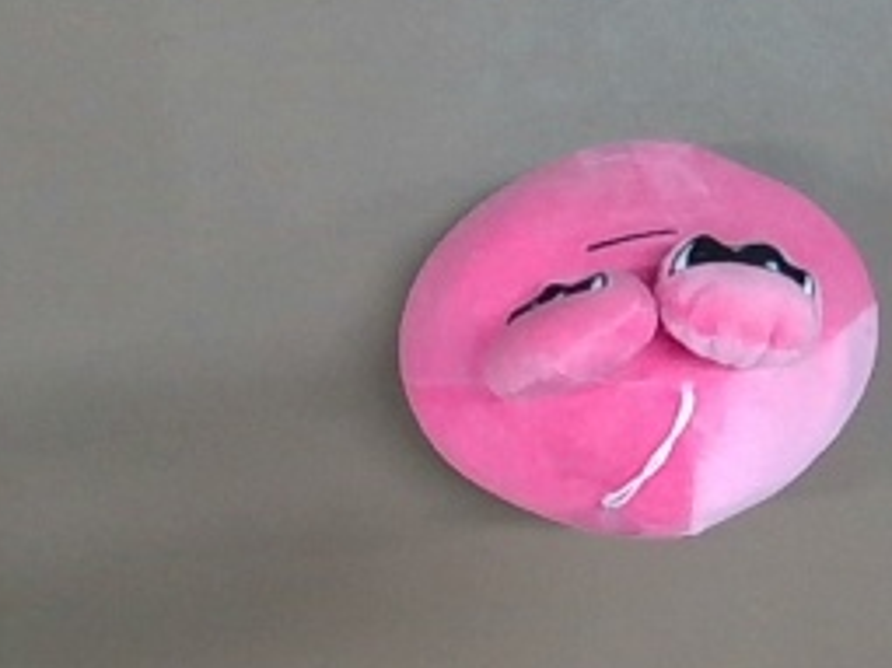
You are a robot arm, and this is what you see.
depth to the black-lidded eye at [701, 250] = 0.457 m.
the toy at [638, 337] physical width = 0.170 m.
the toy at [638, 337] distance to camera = 0.443 m.
